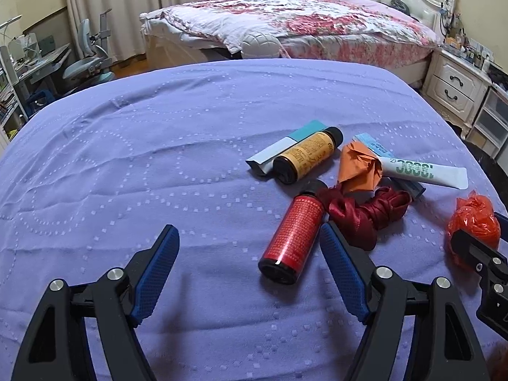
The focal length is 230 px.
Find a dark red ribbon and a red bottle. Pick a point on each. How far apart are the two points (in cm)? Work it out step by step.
Dark red ribbon: at (368, 213), depth ≈ 12.8 cm
Red bottle: at (290, 235), depth ≈ 11.7 cm
Offset in the image plane ≈ 5.4 cm
Depth offset = 12.8 − 11.7 = 1.1 cm
Straight-line distance = √(offset in the image plane² + depth offset²) = √(5.4² + 1.1²) = 5.5 cm
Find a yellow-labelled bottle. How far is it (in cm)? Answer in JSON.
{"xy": [305, 156], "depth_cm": 16.1}
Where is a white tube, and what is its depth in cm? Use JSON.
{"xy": [427, 172], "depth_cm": 13.3}
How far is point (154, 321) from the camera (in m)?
0.101
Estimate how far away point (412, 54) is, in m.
0.952
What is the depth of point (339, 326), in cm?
9.7
